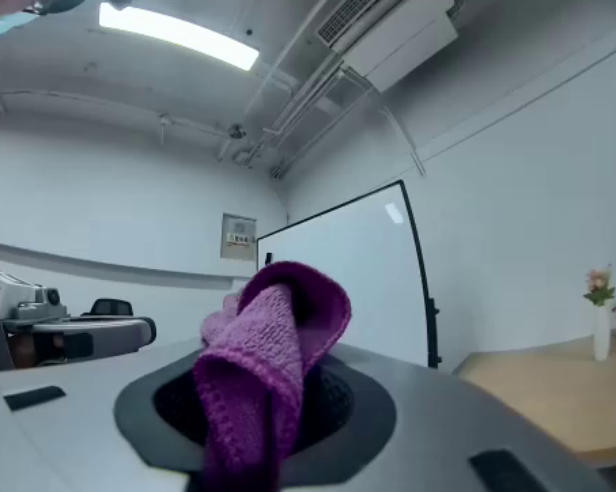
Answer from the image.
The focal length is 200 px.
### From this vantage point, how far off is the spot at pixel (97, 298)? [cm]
Around 124.9 centimeters

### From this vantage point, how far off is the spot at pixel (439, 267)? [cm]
Around 142.5 centimeters

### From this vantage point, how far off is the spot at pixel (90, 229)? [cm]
Around 124.6 centimeters

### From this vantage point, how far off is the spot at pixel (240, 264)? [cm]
Around 229.9 centimeters

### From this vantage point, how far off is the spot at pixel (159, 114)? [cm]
Around 147.6 centimeters

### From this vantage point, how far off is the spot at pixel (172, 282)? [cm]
Around 179.0 centimeters

